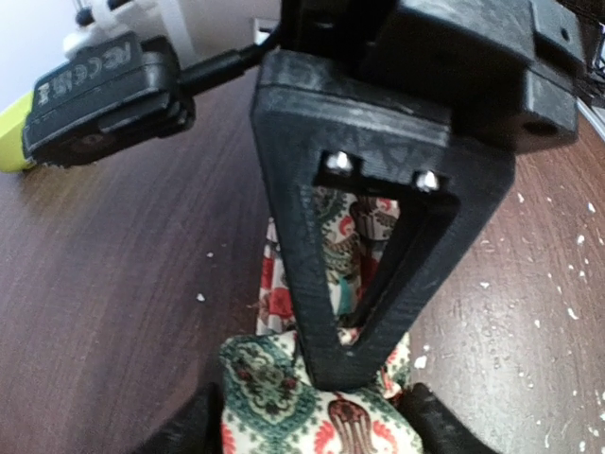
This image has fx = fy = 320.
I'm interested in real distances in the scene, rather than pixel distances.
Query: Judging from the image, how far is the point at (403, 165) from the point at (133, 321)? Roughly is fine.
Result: 12 cm
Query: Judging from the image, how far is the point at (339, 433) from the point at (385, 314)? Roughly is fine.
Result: 3 cm
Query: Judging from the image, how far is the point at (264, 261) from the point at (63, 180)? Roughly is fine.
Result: 19 cm
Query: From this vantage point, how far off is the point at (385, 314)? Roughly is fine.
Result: 8 cm
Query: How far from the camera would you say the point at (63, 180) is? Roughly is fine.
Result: 20 cm
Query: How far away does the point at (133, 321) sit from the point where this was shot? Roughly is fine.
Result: 12 cm
